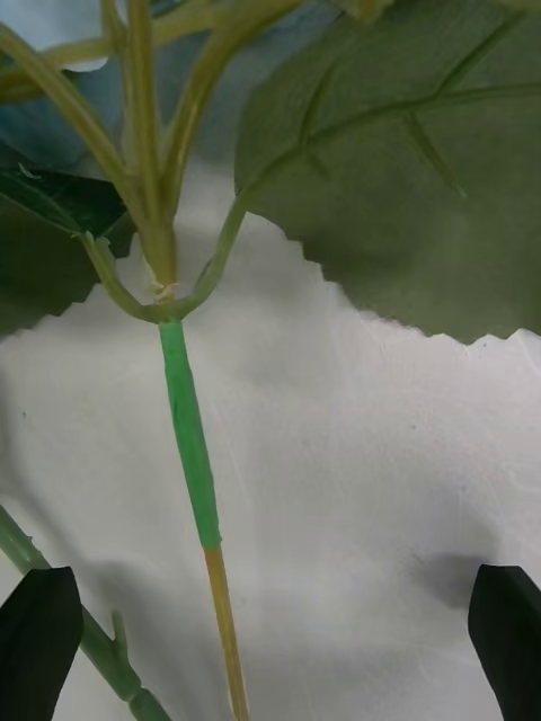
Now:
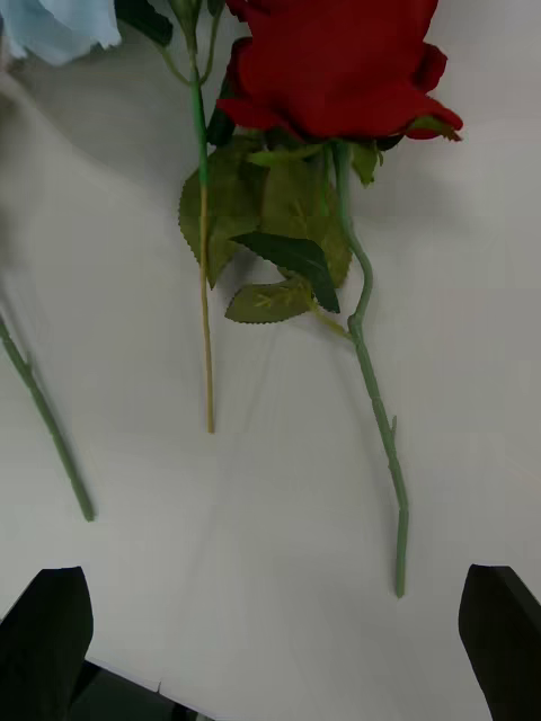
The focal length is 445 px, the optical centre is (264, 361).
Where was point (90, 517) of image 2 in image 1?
out of view
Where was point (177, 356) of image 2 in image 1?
out of view
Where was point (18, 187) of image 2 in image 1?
out of view
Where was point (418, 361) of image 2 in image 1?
[123, 484]
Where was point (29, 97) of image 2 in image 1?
out of view
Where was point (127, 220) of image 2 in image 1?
out of view
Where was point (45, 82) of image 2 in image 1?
out of view
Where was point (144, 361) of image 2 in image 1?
out of view
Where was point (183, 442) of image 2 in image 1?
out of view
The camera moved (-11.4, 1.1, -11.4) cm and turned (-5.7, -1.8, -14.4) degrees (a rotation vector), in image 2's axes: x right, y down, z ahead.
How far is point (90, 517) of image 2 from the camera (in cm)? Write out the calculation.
Match in image 1: out of view, so can't triangulate
Estimated depth ≈ 29.4 cm
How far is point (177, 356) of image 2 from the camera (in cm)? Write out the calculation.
Match in image 1: out of view, so can't triangulate
Estimated depth ≈ 25.2 cm
